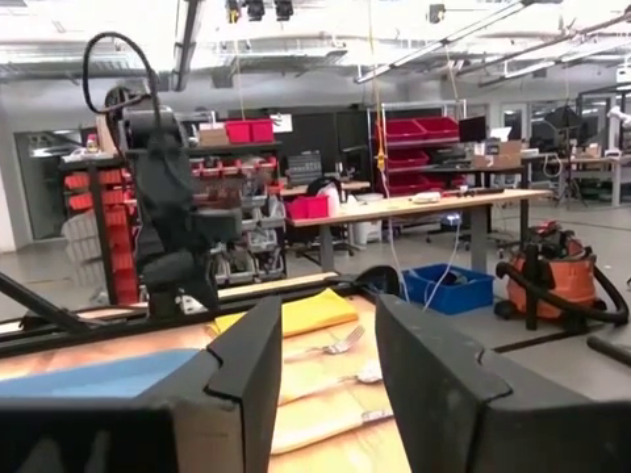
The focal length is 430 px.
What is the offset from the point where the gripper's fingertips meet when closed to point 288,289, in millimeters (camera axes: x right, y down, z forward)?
(-58, 88, 745)

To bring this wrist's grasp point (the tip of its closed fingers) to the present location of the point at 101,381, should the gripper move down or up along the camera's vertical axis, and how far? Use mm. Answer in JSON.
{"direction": "down", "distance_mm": 178}

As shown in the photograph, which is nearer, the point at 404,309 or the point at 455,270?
the point at 404,309

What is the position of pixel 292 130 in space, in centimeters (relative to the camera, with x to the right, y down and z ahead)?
(-22.1, -98.1, 394.9)

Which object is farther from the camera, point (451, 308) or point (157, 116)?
point (451, 308)

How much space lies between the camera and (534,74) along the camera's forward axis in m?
5.37

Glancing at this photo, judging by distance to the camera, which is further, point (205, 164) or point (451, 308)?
point (451, 308)

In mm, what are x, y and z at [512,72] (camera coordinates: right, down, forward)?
(2342, -1961, 5250)

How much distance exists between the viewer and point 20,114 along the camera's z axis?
4.44 metres

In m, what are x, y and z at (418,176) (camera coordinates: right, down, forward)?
(0.922, -0.540, 3.921)

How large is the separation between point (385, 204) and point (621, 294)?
1617mm

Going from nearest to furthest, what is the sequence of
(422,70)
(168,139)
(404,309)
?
(404,309), (168,139), (422,70)

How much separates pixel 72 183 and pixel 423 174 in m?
2.86

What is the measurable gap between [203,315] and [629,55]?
21.931 feet

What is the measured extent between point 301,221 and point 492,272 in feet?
5.80

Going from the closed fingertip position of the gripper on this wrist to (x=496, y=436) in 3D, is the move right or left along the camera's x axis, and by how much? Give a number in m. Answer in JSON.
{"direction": "right", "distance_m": 0.021}

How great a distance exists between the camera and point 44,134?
460.6 centimetres

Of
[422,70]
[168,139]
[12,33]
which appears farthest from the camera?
[422,70]

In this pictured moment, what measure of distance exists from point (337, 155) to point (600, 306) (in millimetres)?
2404

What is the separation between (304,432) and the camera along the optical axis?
0.42 m

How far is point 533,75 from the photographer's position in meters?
5.37

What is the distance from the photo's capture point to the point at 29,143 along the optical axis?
457.0 centimetres

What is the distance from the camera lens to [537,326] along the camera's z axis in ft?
8.45

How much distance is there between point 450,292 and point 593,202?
11.947 feet

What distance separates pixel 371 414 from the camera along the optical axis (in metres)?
0.45

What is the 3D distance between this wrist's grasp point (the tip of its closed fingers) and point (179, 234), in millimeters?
465

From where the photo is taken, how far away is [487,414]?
0.06 metres
